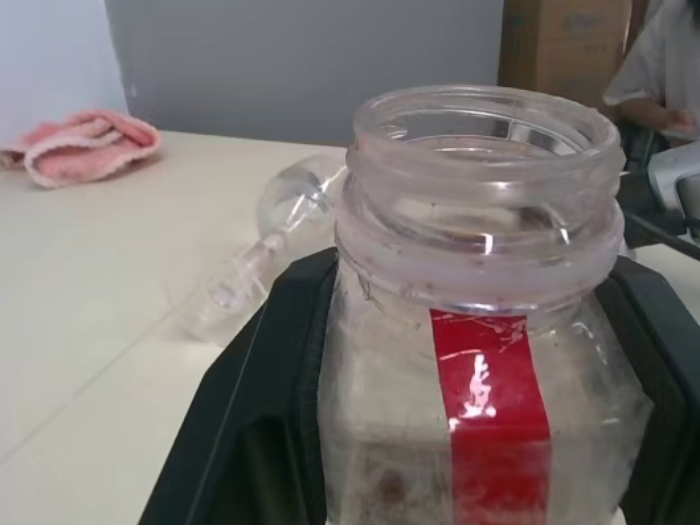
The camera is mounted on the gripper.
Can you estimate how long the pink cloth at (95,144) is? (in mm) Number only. 138
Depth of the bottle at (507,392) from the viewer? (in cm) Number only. 6.2
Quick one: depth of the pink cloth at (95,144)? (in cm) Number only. 54.4
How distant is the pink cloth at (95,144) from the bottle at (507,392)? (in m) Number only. 0.600
